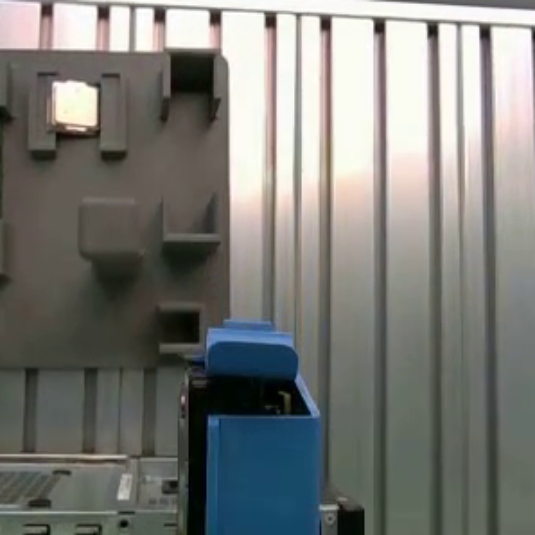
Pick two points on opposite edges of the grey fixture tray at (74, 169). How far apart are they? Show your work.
Real size ≈ 21.3 cm
Edge pixels: (71, 52), (71, 367)
Size in pixels = 367 - 52 = 315 px
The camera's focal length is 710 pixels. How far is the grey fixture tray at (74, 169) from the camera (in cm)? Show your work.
Distance from the camera = focal length * real size / size in pixels = 710 * 21.3 / 315 = 48.0 cm
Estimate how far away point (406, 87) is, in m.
0.508
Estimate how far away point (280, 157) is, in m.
0.497
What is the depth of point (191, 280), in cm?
48.0
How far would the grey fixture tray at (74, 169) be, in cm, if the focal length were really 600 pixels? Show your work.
Distance from the camera = focal length * real size / size in pixels = 600 * 21.3 / 315 = 40.6 cm
